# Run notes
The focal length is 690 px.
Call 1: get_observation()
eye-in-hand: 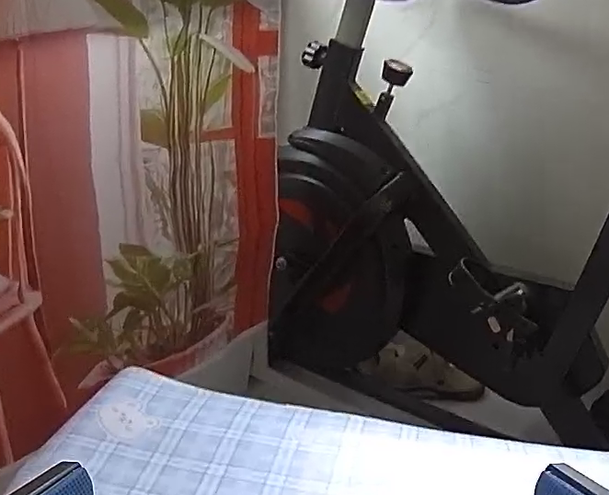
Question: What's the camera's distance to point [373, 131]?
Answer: 48.9 inches

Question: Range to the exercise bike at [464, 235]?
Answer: 46.7 inches

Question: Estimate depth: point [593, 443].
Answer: 45.0 inches

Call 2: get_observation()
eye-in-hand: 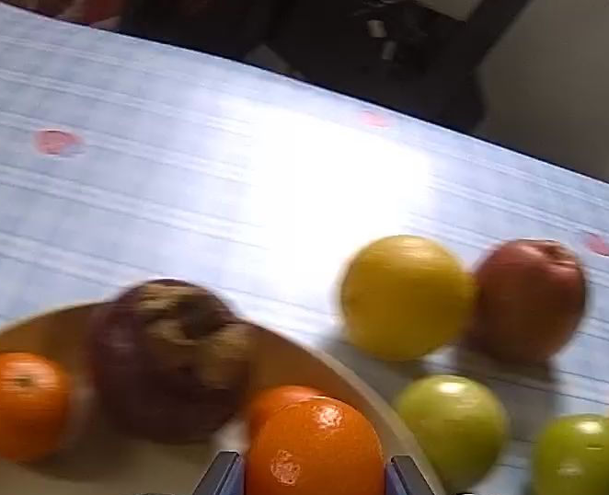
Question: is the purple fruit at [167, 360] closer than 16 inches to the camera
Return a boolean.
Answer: True

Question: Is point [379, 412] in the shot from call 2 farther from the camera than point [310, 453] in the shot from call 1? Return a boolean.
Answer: False

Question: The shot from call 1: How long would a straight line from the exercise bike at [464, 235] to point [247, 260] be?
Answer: 15.6 inches

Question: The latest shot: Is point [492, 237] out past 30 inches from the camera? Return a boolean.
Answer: False

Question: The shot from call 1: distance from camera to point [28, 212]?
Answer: 34.4 inches

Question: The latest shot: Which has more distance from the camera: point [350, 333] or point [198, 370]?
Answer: Point [350, 333]

